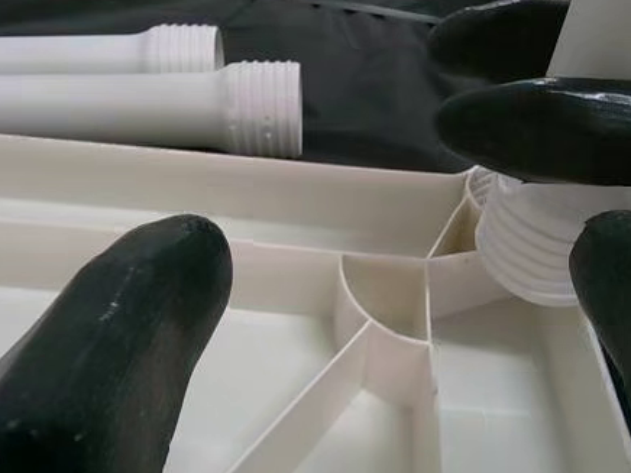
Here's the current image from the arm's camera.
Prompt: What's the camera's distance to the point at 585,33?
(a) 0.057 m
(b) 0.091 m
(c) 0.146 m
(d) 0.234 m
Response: (c)

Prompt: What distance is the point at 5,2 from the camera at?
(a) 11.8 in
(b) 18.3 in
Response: (b)

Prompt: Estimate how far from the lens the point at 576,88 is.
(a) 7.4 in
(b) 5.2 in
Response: (b)

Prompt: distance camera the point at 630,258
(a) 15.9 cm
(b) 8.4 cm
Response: (b)

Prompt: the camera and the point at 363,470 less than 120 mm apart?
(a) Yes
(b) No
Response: (b)

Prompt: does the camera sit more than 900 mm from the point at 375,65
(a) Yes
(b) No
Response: (b)

